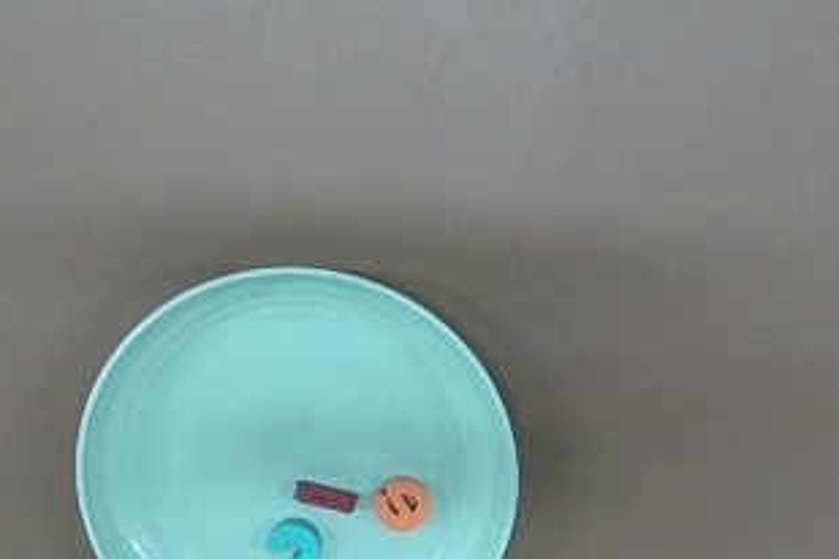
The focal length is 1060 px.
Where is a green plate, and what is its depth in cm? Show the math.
Position in the image: (270, 381)
Opposite edges: (80, 474), (517, 474)
Apparent size = 517 − 80 = 437 px
True size ≈ 19.6 cm
Depth = focal length × true size ÷ apparent size = 1060 × 19.6 ÷ 437 = 47.5 cm
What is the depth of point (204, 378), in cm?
48.4
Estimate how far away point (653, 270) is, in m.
0.471
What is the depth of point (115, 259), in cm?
47.9
